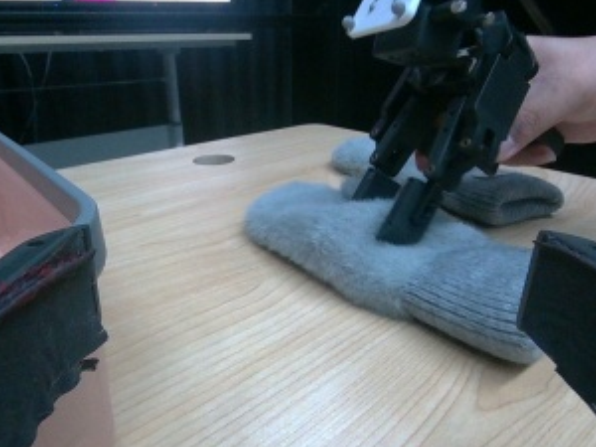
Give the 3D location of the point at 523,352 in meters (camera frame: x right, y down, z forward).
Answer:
(0.093, 0.054, 0.184)

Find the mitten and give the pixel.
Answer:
[364, 245]

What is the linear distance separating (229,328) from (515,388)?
0.130m

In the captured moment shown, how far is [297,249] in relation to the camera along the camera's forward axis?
0.864ft

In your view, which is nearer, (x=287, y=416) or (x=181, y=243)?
(x=287, y=416)

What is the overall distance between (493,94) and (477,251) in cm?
8.1

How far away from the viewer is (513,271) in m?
0.203

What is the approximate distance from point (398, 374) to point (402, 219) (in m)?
0.088

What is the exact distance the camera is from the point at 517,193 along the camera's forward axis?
33.2cm

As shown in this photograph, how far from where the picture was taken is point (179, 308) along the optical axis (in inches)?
9.15

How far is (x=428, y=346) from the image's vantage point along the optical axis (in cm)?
20.8

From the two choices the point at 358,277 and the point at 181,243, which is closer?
the point at 358,277

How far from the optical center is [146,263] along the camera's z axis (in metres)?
0.279

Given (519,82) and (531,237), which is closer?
(519,82)

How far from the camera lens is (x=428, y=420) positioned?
0.168 metres

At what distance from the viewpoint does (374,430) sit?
16.3cm

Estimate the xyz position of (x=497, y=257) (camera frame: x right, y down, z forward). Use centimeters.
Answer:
(9.7, 1.7, 21.8)
